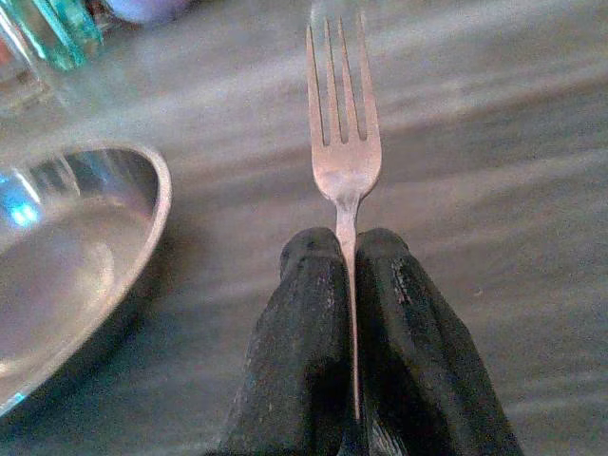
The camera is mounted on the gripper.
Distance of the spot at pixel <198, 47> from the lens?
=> Maybe 37.5 centimetres.
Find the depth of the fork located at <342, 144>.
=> 12.7 centimetres, roughly.
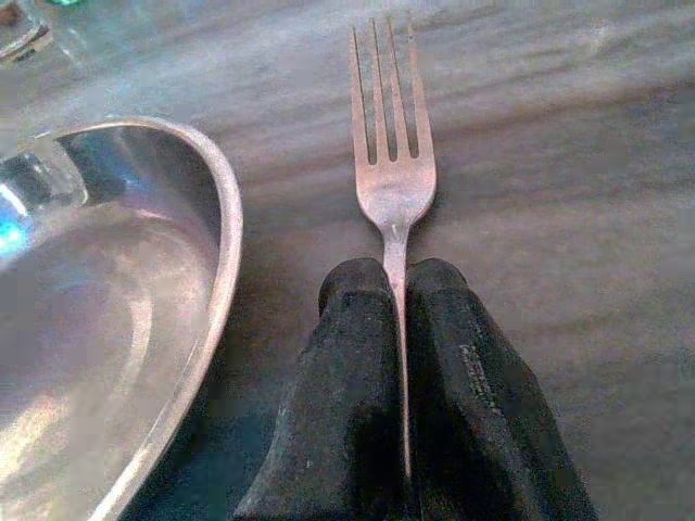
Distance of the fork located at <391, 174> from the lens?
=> Maybe 13.1 centimetres.
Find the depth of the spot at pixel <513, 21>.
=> 16.8 centimetres, roughly.
